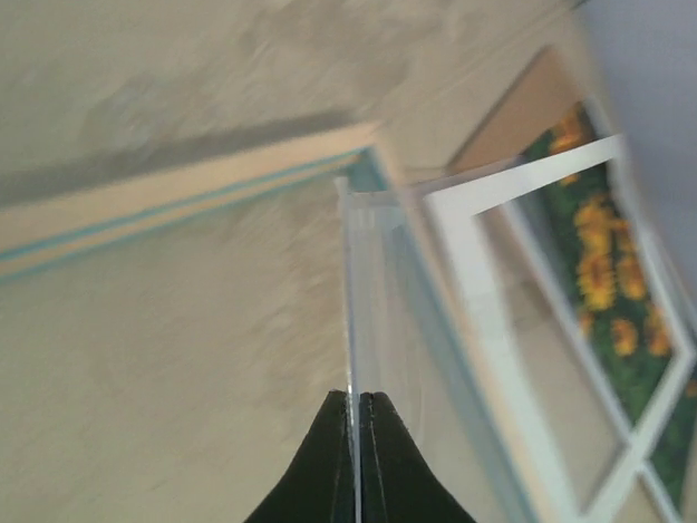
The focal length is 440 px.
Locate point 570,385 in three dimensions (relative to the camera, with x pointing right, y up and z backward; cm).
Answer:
(19.0, -10.6, -36.8)

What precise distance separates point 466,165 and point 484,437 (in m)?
0.205

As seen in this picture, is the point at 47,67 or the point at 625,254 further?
the point at 625,254

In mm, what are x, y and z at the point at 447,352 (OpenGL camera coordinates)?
(67, -61, -292)

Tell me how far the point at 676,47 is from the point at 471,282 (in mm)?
547

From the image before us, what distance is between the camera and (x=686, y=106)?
0.598m

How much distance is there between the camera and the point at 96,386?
0.552ft

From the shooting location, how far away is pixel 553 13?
1.814 ft

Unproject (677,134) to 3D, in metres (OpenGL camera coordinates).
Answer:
(0.471, 0.182, -0.613)

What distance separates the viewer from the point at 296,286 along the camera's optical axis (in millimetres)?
232

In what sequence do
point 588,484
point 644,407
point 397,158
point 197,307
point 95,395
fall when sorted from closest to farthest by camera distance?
1. point 95,395
2. point 197,307
3. point 397,158
4. point 588,484
5. point 644,407

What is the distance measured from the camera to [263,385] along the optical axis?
8.22 inches

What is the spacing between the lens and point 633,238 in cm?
52.5

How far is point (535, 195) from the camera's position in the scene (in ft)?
1.317

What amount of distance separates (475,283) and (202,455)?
0.715ft

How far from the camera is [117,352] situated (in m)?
0.175

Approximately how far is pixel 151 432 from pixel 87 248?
0.260 feet

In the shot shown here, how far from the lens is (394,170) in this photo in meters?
0.295

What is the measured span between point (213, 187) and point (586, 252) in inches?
15.09

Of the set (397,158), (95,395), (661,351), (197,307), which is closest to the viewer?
(95,395)

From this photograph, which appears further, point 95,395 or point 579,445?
point 579,445

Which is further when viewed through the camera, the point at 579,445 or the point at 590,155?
the point at 590,155

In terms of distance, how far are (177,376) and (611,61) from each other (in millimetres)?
744
